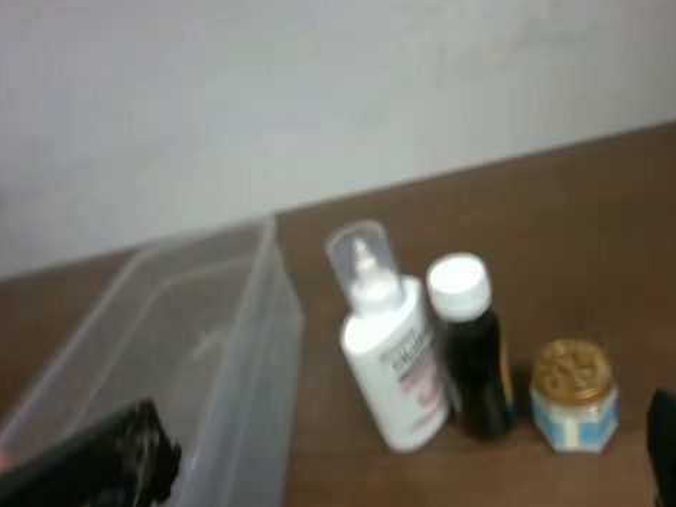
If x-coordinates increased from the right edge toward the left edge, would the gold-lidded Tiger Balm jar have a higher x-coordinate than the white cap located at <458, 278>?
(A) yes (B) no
B
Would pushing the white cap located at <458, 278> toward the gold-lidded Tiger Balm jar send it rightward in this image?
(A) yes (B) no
A
